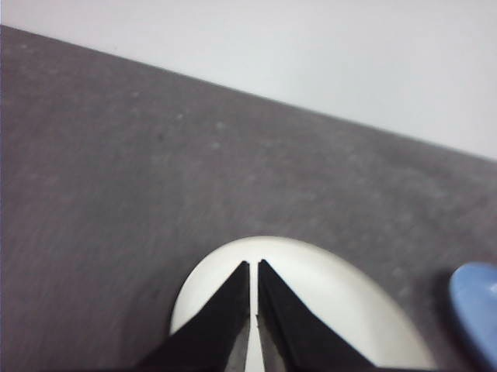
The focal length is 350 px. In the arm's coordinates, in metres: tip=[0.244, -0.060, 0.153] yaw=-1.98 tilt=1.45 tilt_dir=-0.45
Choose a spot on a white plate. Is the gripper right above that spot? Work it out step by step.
White plate: pixel (334, 302)
Going straight down, the gripper lands: below the picture
Error right in the picture ≈ 0.114 m
Error up in the picture ≈ 0.136 m
Picture right, in the arm's axes = (cos(yaw), sin(yaw)) = (cos(-1.98), sin(-1.98)) = (-0.398, -0.917)
Picture up, in the arm's axes = (-sin(yaw), cos(yaw)) = (0.917, -0.398)
Move = error right × picture right + error up × picture up = 0.114 × (-0.398, -0.917) + 0.136 × (0.917, -0.398) = (0.079, -0.159) m
Goal = tip + move = (0.244, -0.060) + (0.079, -0.159) = (0.323, -0.219) m
Distance to move = √(0.079² + (-0.159)²) = 0.178 m
Lined up (within 0.02 m)? 0.178 ≥ 0.02, so no
